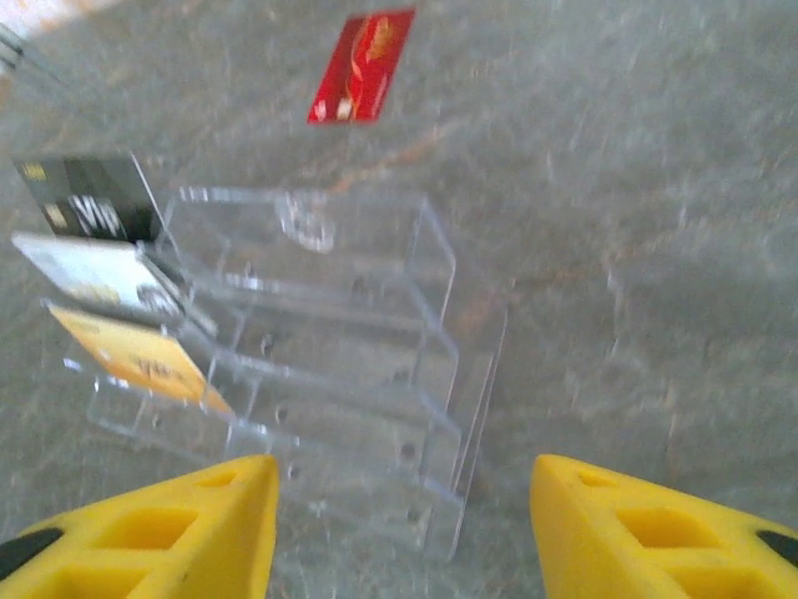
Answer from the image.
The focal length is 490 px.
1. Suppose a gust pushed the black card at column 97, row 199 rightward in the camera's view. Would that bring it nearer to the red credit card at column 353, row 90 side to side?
yes
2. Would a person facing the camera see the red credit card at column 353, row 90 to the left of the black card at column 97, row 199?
yes
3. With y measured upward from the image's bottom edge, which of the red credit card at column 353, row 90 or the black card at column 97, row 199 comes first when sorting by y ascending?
the black card
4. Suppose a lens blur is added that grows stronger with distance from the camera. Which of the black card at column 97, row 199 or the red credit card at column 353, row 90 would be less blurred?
the black card
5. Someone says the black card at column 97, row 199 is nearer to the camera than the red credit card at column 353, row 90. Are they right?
yes
